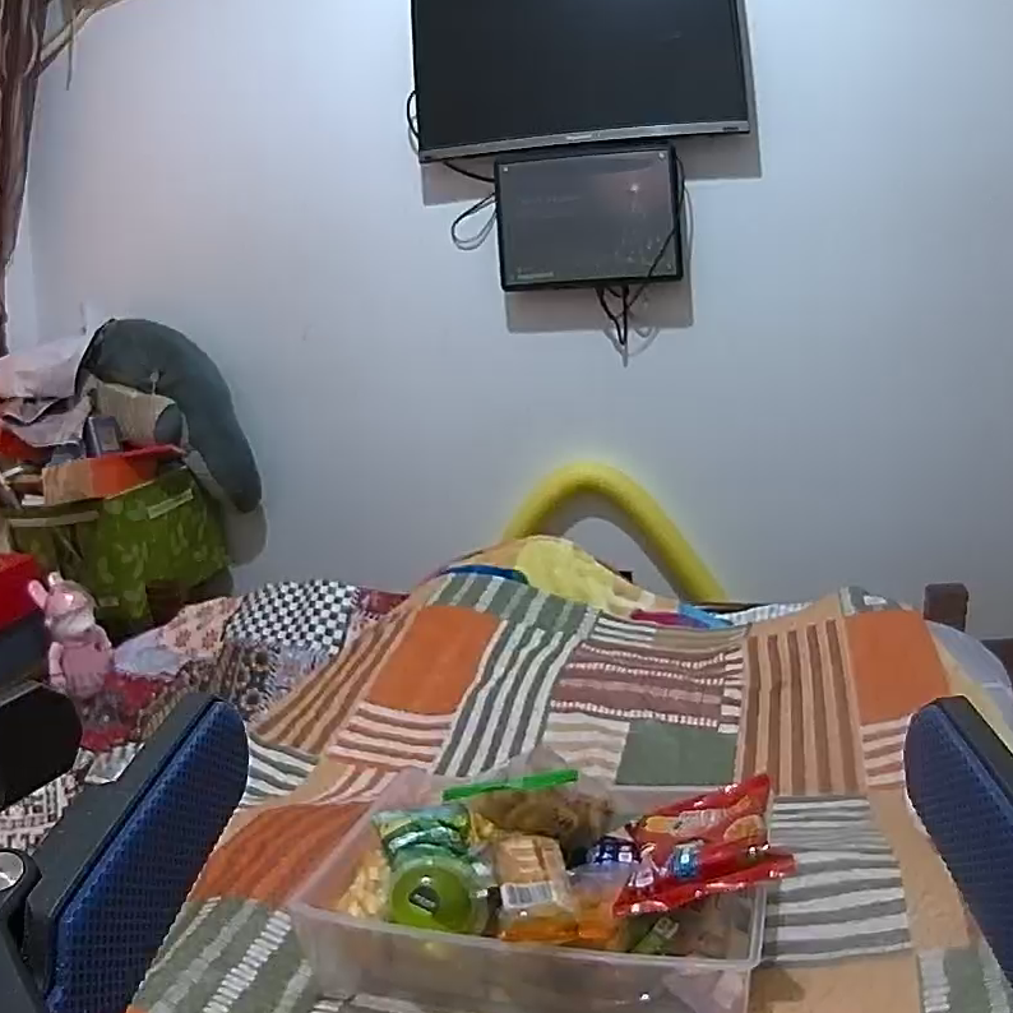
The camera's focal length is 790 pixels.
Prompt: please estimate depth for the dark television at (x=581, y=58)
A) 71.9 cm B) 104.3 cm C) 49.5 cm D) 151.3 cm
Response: D) 151.3 cm

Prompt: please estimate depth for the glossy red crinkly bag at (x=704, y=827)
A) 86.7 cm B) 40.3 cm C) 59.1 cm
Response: B) 40.3 cm

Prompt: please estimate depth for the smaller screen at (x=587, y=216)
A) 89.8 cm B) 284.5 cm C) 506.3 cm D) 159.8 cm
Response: D) 159.8 cm

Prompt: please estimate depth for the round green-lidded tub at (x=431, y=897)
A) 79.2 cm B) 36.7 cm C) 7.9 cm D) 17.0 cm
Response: B) 36.7 cm

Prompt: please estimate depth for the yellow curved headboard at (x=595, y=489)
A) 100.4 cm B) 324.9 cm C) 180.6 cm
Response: C) 180.6 cm

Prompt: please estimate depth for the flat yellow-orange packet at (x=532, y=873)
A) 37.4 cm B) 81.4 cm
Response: A) 37.4 cm

